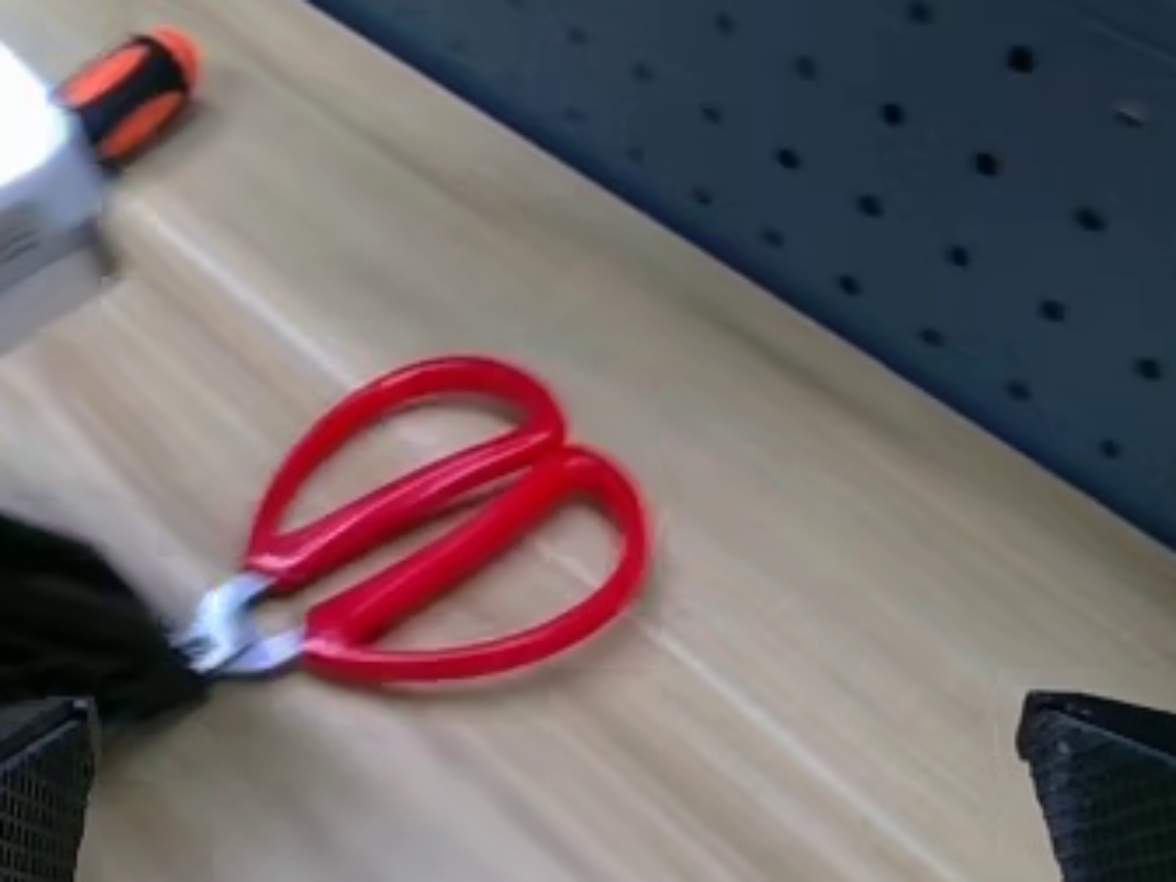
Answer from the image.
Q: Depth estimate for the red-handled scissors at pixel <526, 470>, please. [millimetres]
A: 342
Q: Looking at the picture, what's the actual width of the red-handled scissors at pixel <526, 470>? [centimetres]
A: 9.3
